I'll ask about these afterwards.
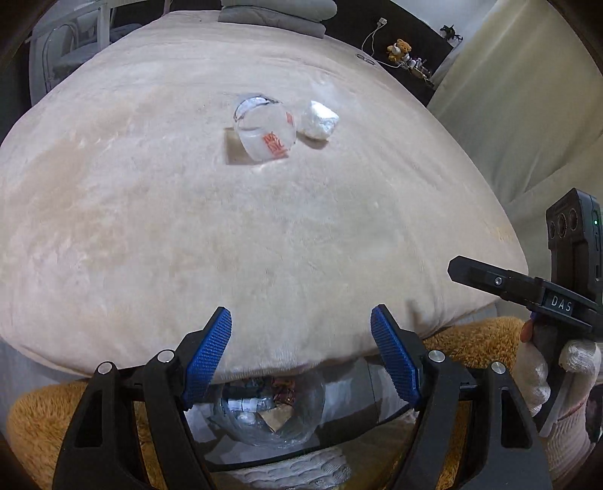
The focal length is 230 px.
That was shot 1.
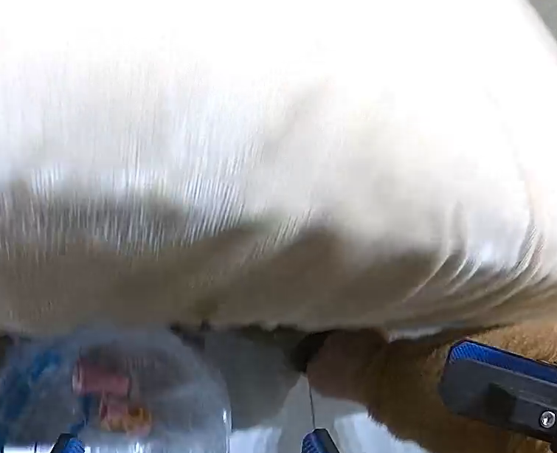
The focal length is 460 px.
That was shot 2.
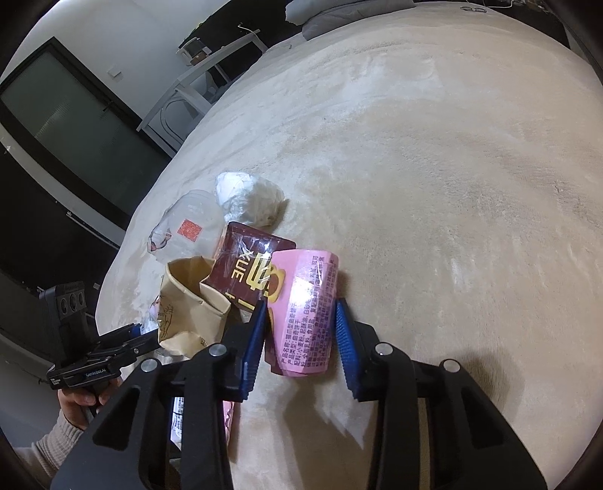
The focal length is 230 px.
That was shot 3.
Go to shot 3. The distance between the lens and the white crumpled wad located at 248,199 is 16.1 centimeters.
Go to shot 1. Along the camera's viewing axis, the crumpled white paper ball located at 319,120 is 26.6 centimeters out.
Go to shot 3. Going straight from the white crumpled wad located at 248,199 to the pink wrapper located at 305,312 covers 9.4 centimeters.
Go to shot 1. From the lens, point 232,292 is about 19.5 centimeters away.
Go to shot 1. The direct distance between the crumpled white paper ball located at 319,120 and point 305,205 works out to 11.8 centimeters.
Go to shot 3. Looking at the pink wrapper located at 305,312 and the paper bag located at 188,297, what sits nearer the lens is the pink wrapper.
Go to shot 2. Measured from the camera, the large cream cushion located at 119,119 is 11.4 centimeters away.
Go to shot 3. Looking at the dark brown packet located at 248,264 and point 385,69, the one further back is point 385,69.
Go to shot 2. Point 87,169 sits 11.0 centimeters from the camera.
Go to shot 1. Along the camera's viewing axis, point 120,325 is 14.2 centimeters out.
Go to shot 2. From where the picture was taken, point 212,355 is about 60.1 centimeters away.
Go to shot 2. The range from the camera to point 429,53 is 22.9 centimeters.
